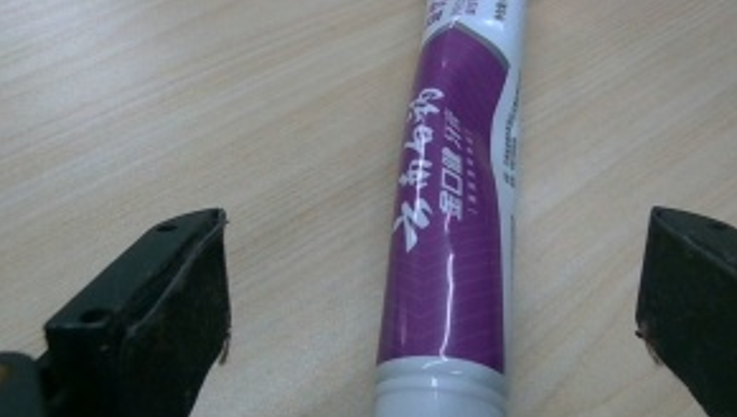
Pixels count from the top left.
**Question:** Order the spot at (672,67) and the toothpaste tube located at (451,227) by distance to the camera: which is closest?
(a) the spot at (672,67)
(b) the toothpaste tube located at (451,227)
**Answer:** b

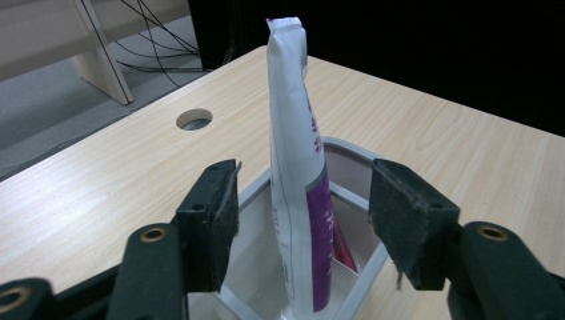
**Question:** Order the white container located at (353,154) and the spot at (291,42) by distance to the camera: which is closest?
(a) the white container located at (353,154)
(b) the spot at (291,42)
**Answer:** b

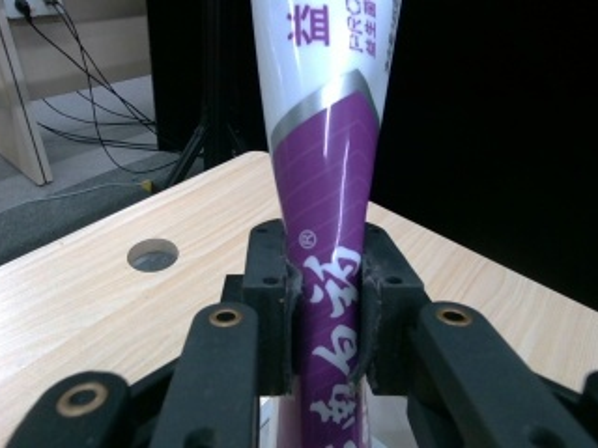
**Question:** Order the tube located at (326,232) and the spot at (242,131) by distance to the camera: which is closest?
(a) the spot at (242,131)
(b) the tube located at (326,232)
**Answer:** b

